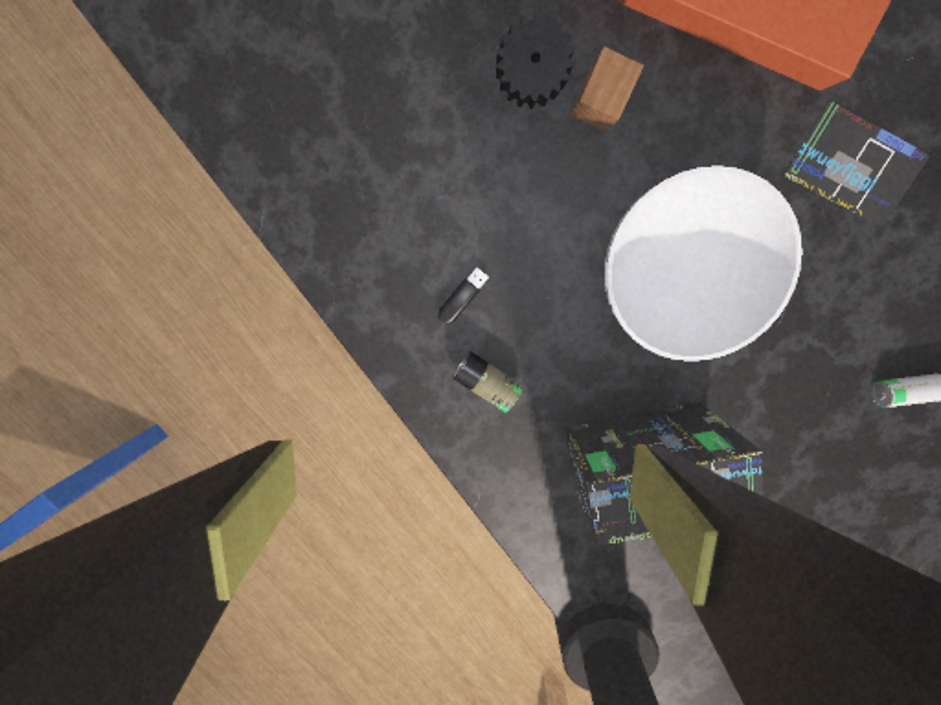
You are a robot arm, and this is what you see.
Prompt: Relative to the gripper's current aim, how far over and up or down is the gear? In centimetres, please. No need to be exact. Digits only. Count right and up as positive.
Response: [+4, +17]

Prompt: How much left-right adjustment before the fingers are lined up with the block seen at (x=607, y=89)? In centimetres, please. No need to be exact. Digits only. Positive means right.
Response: +9

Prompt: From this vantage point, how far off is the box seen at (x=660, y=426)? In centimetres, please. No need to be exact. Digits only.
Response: 35

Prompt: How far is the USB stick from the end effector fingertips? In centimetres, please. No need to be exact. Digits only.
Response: 25

